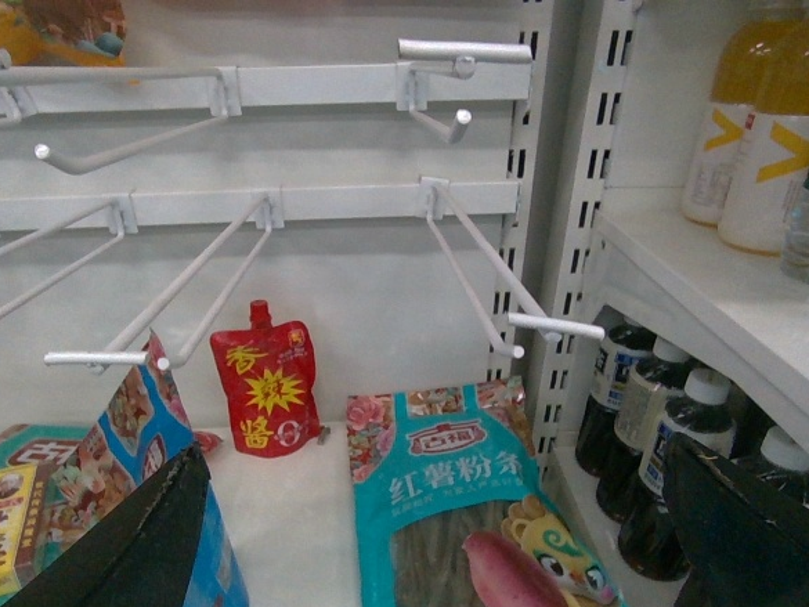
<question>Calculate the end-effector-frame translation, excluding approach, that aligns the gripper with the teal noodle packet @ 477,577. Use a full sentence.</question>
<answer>You point straight at the teal noodle packet @ 477,577 after moving 2.5 in right and 11.3 in down.</answer>
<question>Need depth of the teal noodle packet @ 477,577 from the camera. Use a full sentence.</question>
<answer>Looking through the camera, the teal noodle packet @ 477,577 is about 16.1 in away.</answer>
